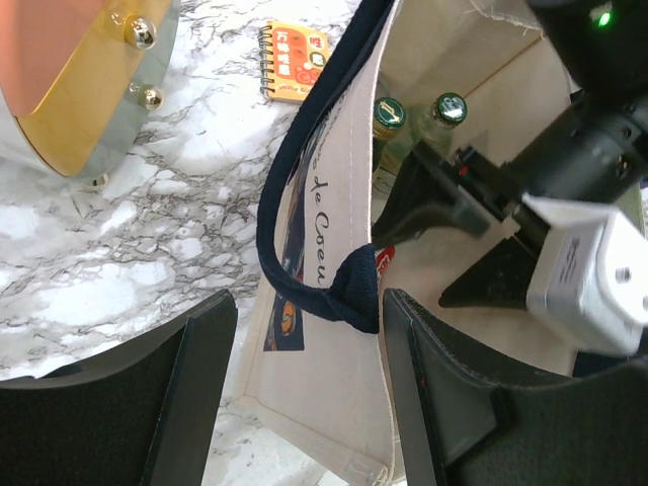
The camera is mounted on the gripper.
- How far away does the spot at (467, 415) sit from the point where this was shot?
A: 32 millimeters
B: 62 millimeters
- B
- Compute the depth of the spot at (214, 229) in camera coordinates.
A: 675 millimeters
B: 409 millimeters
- B
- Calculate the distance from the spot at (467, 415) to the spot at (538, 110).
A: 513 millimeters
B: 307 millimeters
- B
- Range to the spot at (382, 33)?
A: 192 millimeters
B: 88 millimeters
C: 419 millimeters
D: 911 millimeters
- A
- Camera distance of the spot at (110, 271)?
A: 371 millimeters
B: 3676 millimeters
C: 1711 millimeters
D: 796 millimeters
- A
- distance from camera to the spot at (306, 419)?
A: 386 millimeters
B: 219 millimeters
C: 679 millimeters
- B
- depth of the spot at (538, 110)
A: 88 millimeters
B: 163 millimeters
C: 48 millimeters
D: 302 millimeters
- D
